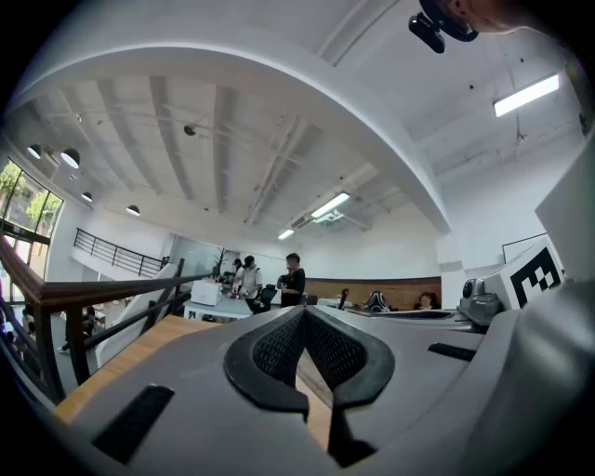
Let me know the depth of the spot at (290,124). Reply in plain English.
That's 1.9 m.

what's the real distance the spot at (376,218) to the spot at (237,160)
Reply in plain English.
Roughly 3.8 m in a straight line.

how far apart the spot at (253,214) and the spot at (392,244)
Reply in plain English.
approx 4.4 m

does the spot at (214,116) exceed 0.9 m in distance from the camera
Yes

Guess how far the spot at (253,214) is from the lens. Reply in plain English.
I'd say 4.9 m.

Okay, the spot at (376,218) versus the spot at (392,244): which one's closer to the camera? Reply in plain English.
The nearer one is the spot at (392,244).

